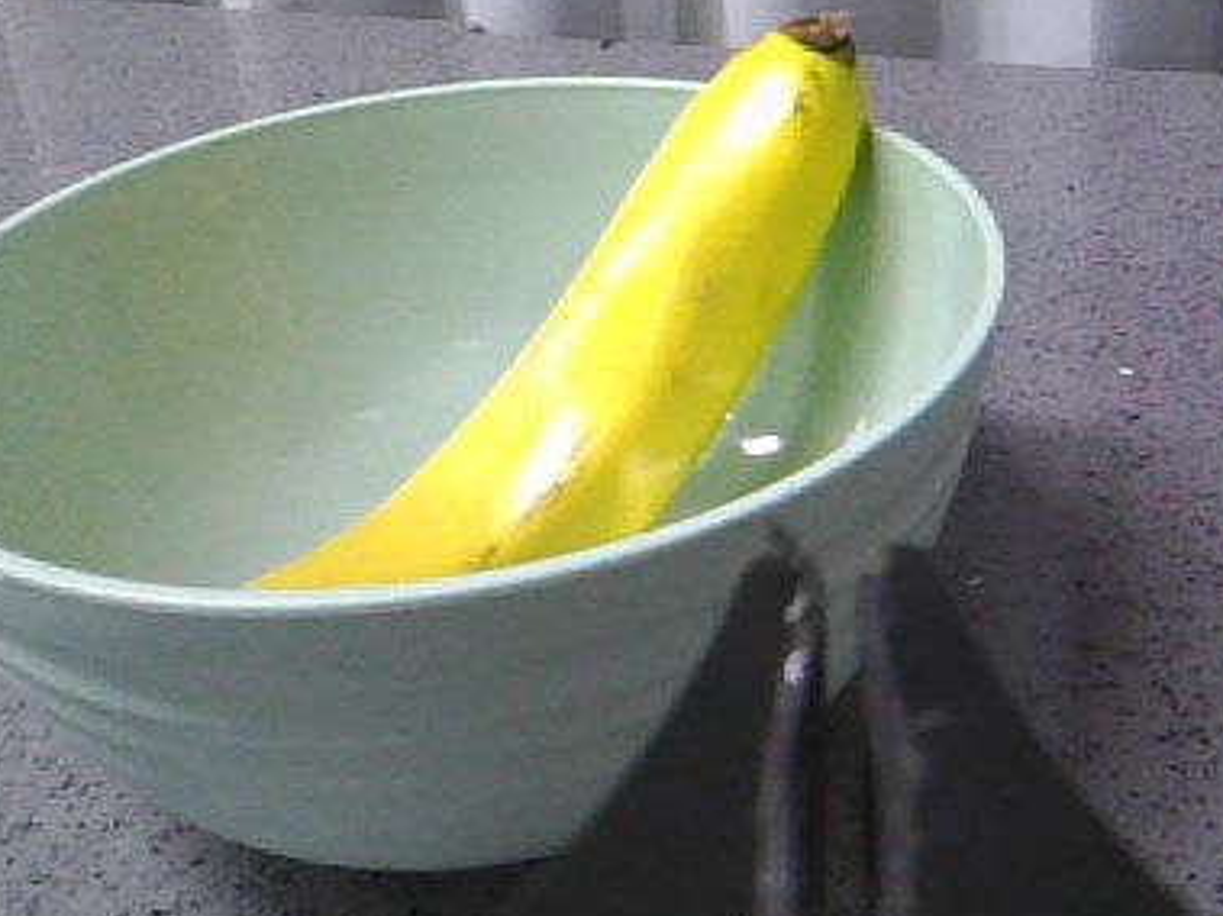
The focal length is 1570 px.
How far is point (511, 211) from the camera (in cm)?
37.7
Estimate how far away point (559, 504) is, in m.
0.298
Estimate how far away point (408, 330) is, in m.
0.372
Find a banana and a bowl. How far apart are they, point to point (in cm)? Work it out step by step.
Banana: pixel (579, 446), depth: about 30.4 cm
Bowl: pixel (204, 349), depth: about 34.5 cm
Offset across the image: about 8.9 cm
Depth offset = 34.5 - 30.4 = 4.1 cm
Total distance = sqrt(offset across the image^2 + depth offset^2) = sqrt(8.9^2 + 4.1^2) = 9.8 cm
